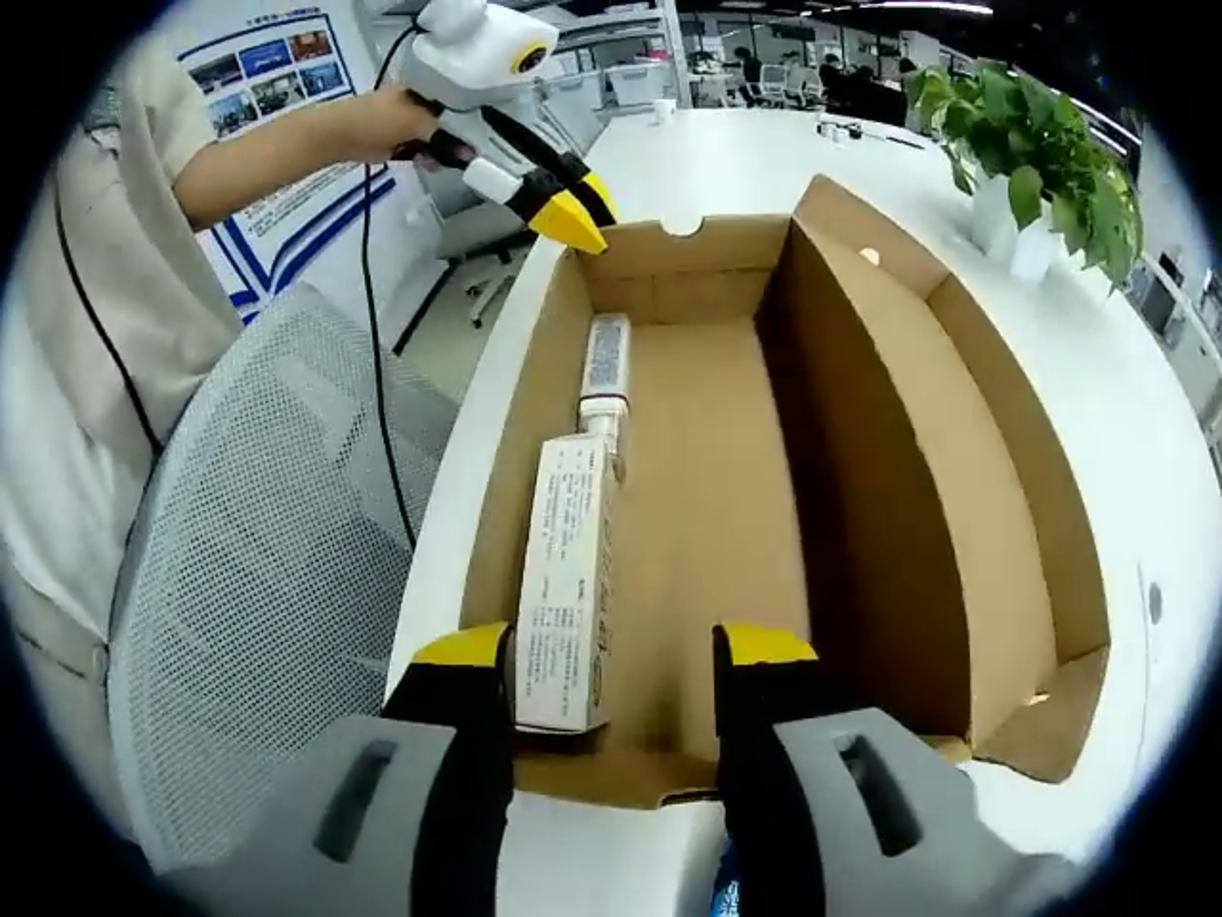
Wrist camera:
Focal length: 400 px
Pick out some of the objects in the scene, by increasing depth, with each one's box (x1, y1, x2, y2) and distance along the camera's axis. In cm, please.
1. white rectangular carton: [516, 434, 617, 734], 12.6 cm
2. open cardboard box: [462, 178, 1109, 806], 18.5 cm
3. white tube: [579, 313, 630, 483], 22.8 cm

